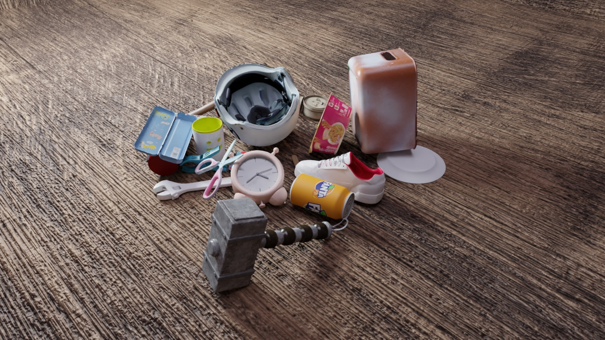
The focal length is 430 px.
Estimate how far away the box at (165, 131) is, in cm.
116.4
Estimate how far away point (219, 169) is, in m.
1.087
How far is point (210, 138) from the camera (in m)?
1.163
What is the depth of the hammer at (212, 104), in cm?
138.6
